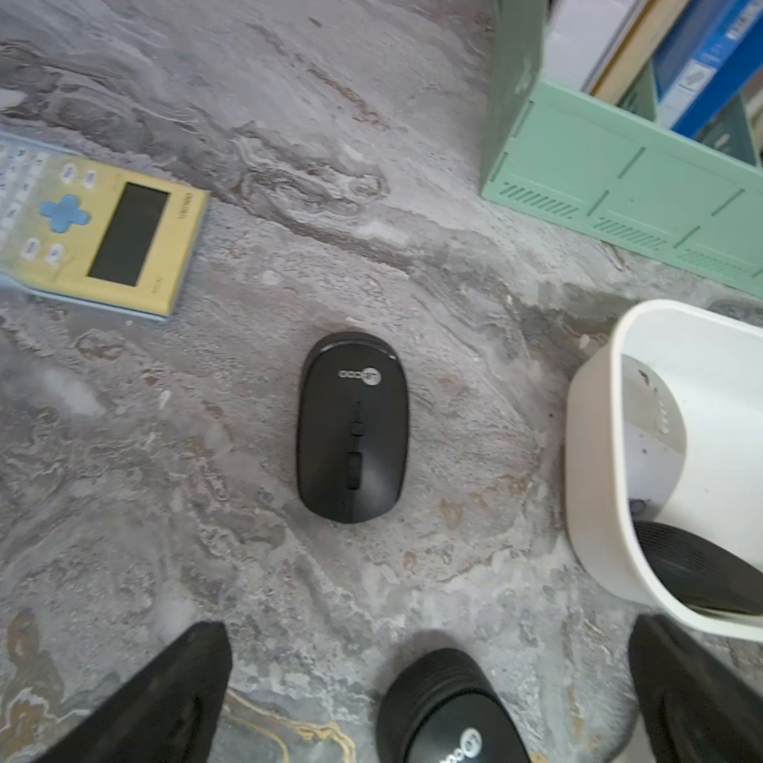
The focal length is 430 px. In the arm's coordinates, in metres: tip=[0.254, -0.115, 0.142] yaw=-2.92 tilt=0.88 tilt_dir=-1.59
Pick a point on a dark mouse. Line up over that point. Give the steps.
Dark mouse: pixel (353, 427)
Going straight down, the gripper lands at: (354, 599)
Gap right in the image ≈ -0.009 m
Gap up in the image ≈ 0.073 m
Image right, in the arm's axes = (cos(yaw), sin(yaw)) = (cos(-2.92), sin(-2.92)) = (-0.976, -0.220)
Image up, in the arm's axes = (-sin(yaw), cos(yaw)) = (0.220, -0.976)
Move = gap right * image right + gap up * image up = -0.009 * (-0.976, -0.220) + 0.073 * (0.220, -0.976) = (0.025, -0.069) m
Goal = tip + move = (0.254, -0.115) + (0.025, -0.069) = (0.279, -0.184) m
Distance to move = sqrt(0.025^2 + (-0.069)^2) = 0.073 m
Lined up before moving (within 0.02 m)? 0.073 >= 0.02, so no
